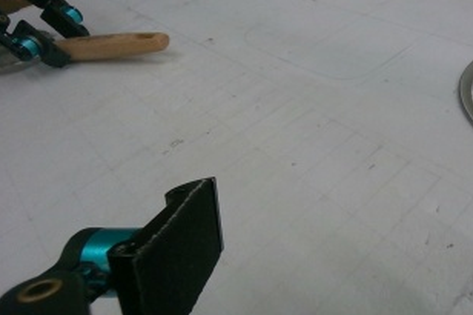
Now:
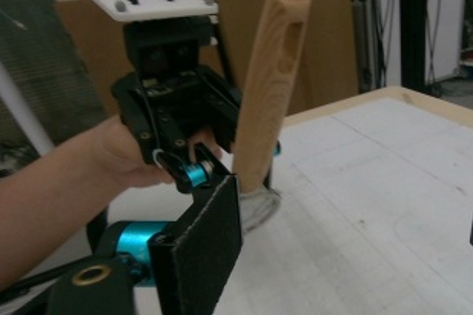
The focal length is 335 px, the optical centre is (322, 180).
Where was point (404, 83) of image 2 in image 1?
out of view
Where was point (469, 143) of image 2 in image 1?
out of view
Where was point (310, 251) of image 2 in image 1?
[154, 72]
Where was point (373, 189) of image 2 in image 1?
[222, 13]
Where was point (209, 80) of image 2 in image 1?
moved
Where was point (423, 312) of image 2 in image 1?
[272, 90]
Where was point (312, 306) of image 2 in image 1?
[159, 112]
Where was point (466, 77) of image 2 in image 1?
out of view
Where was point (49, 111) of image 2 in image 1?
out of view
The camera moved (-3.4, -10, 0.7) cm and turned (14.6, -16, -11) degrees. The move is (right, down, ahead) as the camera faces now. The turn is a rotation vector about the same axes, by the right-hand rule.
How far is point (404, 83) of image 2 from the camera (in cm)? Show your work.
Match in image 1: out of view, so can't triangulate
Depth ~ 152.5 cm
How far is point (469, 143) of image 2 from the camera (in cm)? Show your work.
Match in image 1: out of view, so can't triangulate
Depth ~ 45.9 cm
